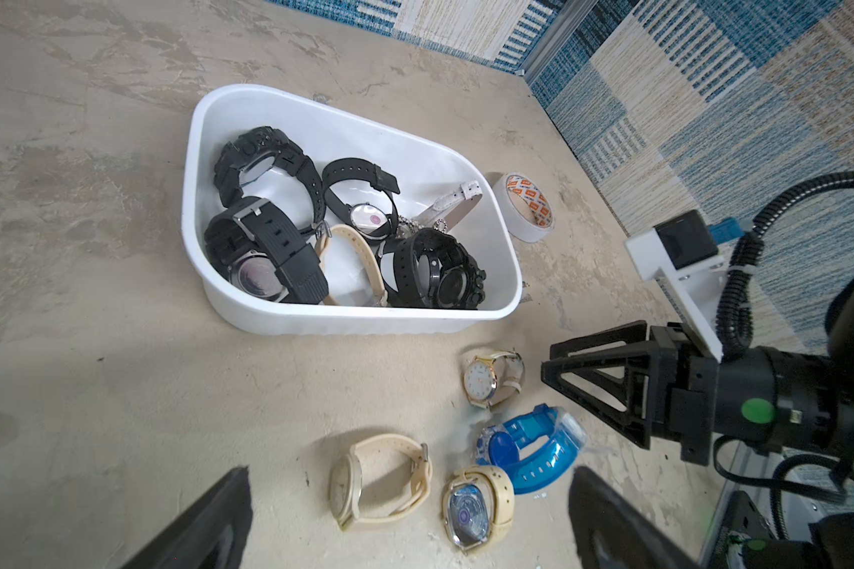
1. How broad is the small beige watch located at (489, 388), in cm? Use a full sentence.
The small beige watch located at (489, 388) has a width of 4.0 cm.
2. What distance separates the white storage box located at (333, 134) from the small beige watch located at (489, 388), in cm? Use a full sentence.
In the real scene, the white storage box located at (333, 134) and the small beige watch located at (489, 388) are separated by 22.8 cm, point to point.
